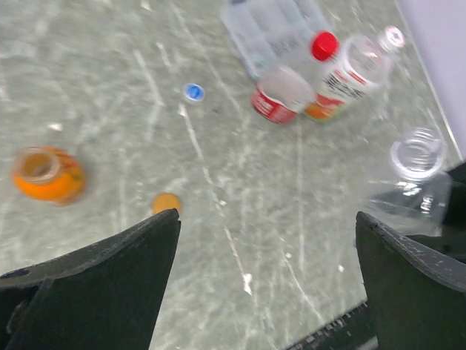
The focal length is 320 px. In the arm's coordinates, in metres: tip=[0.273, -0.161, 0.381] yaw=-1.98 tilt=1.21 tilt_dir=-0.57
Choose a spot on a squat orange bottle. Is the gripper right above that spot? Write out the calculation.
Squat orange bottle: pixel (47, 174)
Spot straight below the gripper: (175, 255)
Offset right in the picture ≈ -0.156 m
Offset up in the picture ≈ 0.075 m
Picture right, in the arm's axes = (cos(yaw), sin(yaw)) = (cos(-1.98), sin(-1.98)) = (-0.398, -0.917)
Picture up, in the arm's axes = (-sin(yaw), cos(yaw)) = (0.917, -0.398)
Move = offset right × picture right + offset up × picture up = -0.156 × (-0.398, -0.917) + 0.075 × (0.917, -0.398) = (0.131, 0.113) m
Target = tip + move = (0.273, -0.161) + (0.131, 0.113) = (0.404, -0.048) m
Length of the move = √(0.131² + 0.113²) = 0.173 m
Lined up (within 0.02 m)? 0.173 ≥ 0.02, so no
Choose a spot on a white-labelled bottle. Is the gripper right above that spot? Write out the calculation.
White-labelled bottle: pixel (348, 75)
Spot straight below the gripper: (175, 255)
Offset right in the picture ≈ 0.201 m
Offset up in the picture ≈ 0.260 m
Picture right, in the arm's axes = (cos(yaw), sin(yaw)) = (cos(-1.98), sin(-1.98)) = (-0.398, -0.917)
Picture up, in the arm's axes = (-sin(yaw), cos(yaw)) = (0.917, -0.398)
Move = offset right × picture right + offset up × picture up = 0.201 × (-0.398, -0.917) + 0.260 × (0.917, -0.398) = (0.158, -0.288) m
Target = tip + move = (0.273, -0.161) + (0.158, -0.288) = (0.431, -0.449) m
Length of the move = √(0.158² + (-0.288)²) = 0.328 m
Lined up (within 0.02 m)? 0.328 ≥ 0.02, so no
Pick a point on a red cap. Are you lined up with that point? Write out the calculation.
Red cap: pixel (324, 45)
Spot straight below the gripper: (175, 255)
Offset right in the picture ≈ 0.118 m
Offset up in the picture ≈ 0.234 m
Picture right, in the arm's axes = (cos(yaw), sin(yaw)) = (cos(-1.98), sin(-1.98)) = (-0.398, -0.917)
Picture up, in the arm's axes = (-sin(yaw), cos(yaw)) = (0.917, -0.398)
Move = offset right × picture right + offset up × picture up = 0.118 × (-0.398, -0.917) + 0.234 × (0.917, -0.398) = (0.168, -0.201) m
Target = tip + move = (0.273, -0.161) + (0.168, -0.201) = (0.441, -0.362) m
Length of the move = √(0.168² + (-0.201)²) = 0.262 m
Lined up (within 0.02 m)? 0.262 ≥ 0.02, so no
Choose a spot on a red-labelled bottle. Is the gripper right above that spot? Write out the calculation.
Red-labelled bottle: pixel (281, 96)
Spot straight below the gripper: (175, 255)
Offset right in the picture ≈ 0.116 m
Offset up in the picture ≈ 0.230 m
Picture right, in the arm's axes = (cos(yaw), sin(yaw)) = (cos(-1.98), sin(-1.98)) = (-0.398, -0.917)
Picture up, in the arm's axes = (-sin(yaw), cos(yaw)) = (0.917, -0.398)
Move = offset right × picture right + offset up × picture up = 0.116 × (-0.398, -0.917) + 0.230 × (0.917, -0.398) = (0.165, -0.198) m
Target = tip + move = (0.273, -0.161) + (0.165, -0.198) = (0.438, -0.359) m
Length of the move = √(0.165² + (-0.198)²) = 0.258 m
Lined up (within 0.02 m)? 0.258 ≥ 0.02, so no
